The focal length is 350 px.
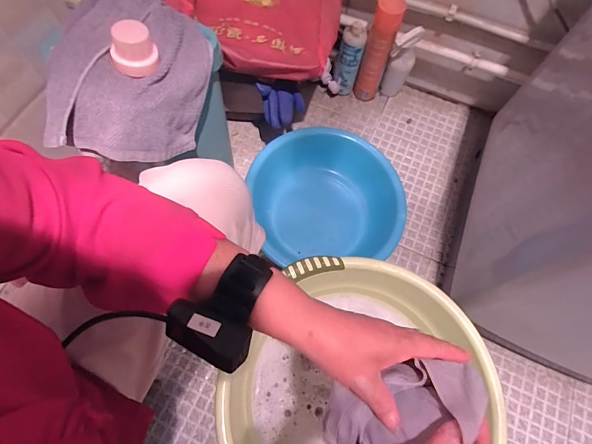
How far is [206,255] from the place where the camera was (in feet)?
0.971

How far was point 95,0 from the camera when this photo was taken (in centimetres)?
51.3

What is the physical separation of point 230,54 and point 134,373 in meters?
0.529

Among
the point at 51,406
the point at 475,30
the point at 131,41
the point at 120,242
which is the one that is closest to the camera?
the point at 51,406

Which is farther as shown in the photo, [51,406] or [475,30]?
[475,30]

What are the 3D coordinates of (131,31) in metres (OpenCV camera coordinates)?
(-0.219, -0.254, 0.466)

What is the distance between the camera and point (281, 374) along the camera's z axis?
646 mm

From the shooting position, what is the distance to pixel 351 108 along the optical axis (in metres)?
0.982

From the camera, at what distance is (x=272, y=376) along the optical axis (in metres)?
0.643

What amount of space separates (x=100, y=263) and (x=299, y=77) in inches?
20.80

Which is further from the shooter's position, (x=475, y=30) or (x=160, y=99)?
(x=475, y=30)

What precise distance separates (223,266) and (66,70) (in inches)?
15.38

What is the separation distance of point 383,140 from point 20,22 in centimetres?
78.7

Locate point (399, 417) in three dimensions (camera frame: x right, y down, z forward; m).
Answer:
(0.089, 0.168, 0.300)

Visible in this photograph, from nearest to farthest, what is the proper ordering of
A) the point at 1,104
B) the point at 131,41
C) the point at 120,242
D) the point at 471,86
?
1. the point at 120,242
2. the point at 131,41
3. the point at 1,104
4. the point at 471,86

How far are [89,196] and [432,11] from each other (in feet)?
2.732

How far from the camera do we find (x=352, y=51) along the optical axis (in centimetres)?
85.1

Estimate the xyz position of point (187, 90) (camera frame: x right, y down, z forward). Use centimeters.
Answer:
(-15.8, -19.1, 50.9)

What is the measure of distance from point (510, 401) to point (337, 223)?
508 mm

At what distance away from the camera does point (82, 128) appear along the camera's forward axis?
1.630 ft

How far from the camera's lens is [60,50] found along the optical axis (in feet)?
1.603

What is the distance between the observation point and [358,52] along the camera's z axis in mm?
856

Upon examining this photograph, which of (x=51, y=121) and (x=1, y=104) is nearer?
(x=51, y=121)
